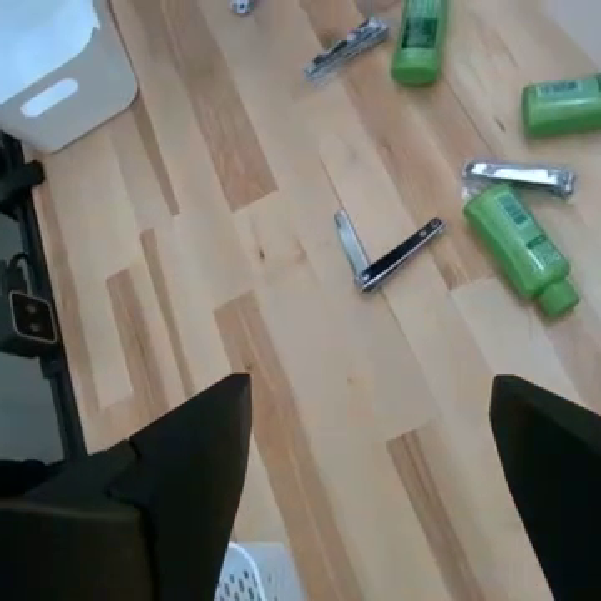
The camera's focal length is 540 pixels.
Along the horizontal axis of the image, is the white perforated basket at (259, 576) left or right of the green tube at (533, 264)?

left

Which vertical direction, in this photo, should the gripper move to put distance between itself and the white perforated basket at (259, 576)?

up

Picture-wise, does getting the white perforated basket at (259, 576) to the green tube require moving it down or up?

up

